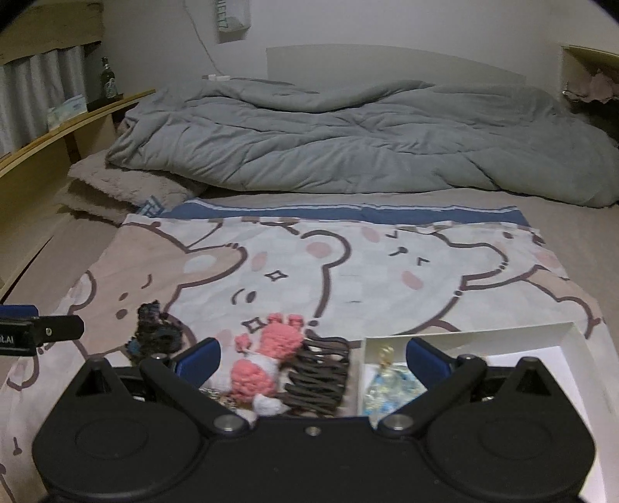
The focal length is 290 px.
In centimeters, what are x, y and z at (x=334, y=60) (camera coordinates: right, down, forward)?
(7.6, -83.3, 92.8)

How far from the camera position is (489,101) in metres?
0.78

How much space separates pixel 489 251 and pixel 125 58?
5.371 ft

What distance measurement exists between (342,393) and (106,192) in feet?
2.50

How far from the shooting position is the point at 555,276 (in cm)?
39.1

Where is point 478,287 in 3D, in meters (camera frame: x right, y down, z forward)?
(0.263, 0.030, 0.413)

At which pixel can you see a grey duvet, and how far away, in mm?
[348,136], 761 mm

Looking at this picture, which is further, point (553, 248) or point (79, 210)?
point (79, 210)

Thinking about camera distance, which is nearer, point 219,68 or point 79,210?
point 79,210

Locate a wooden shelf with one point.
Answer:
(60,132)

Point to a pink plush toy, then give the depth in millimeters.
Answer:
(267,360), 305 millimeters

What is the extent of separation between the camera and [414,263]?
47.3cm

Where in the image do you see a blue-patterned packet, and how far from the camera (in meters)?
(389, 387), 0.271 meters

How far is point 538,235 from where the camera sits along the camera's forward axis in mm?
488

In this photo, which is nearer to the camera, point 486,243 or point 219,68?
point 486,243

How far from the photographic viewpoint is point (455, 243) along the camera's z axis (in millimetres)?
498

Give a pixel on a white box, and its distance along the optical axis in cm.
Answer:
(557, 341), 29.7 cm

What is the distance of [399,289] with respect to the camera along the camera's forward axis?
43.2 cm

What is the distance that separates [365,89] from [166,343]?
99.5cm

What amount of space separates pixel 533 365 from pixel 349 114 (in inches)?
37.99

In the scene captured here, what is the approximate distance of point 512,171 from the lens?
0.65 metres

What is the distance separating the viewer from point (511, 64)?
2.656ft
